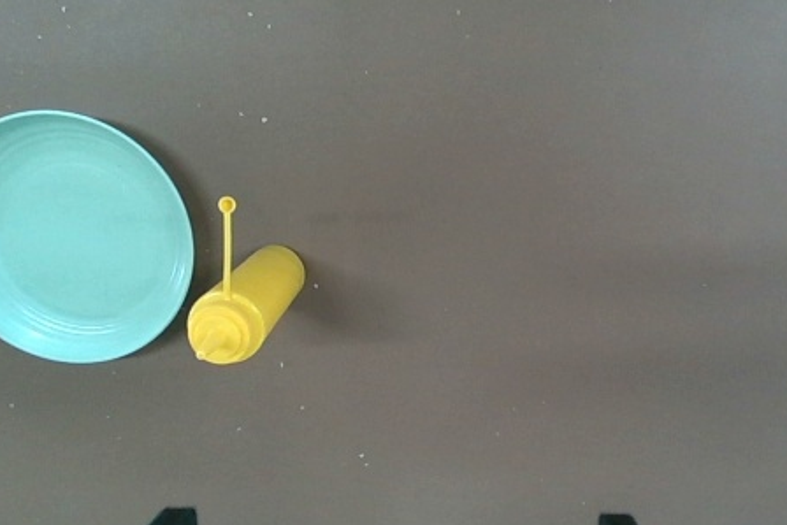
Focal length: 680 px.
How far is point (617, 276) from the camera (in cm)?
55.7
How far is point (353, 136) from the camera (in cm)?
52.6
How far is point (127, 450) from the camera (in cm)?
59.2
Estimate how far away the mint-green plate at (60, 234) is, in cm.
54.1
